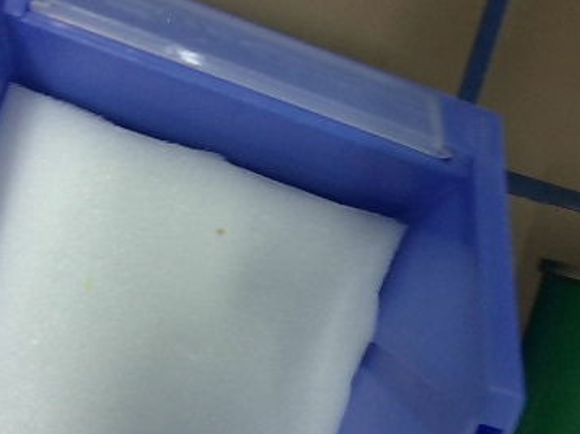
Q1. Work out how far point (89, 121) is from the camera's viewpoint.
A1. That's 286 mm.

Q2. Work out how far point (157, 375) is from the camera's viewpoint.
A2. That's 294 mm.

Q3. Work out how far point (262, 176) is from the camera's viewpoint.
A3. That's 301 mm.

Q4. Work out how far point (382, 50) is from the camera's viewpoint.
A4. That's 336 mm.

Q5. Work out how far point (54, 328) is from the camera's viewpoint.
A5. That's 287 mm.

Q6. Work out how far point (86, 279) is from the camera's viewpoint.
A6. That's 288 mm.

